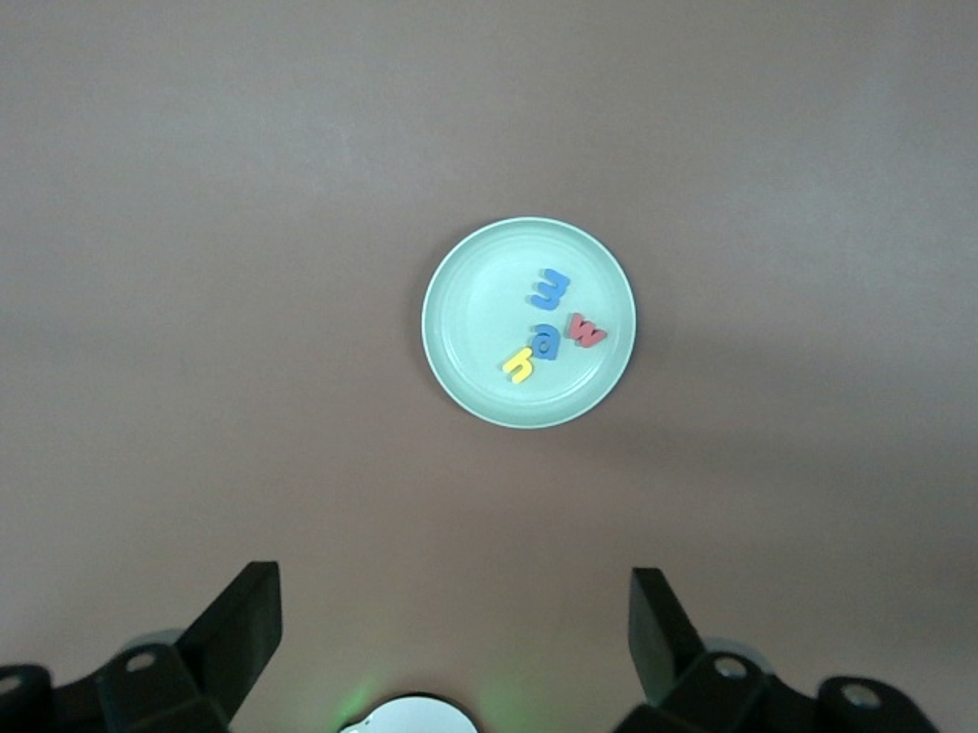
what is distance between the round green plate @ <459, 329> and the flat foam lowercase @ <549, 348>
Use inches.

about 4 inches

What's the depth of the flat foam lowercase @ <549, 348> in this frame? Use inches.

about 23 inches

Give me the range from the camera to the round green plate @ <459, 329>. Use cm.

about 57 centimeters

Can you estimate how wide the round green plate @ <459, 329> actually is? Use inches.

about 8 inches

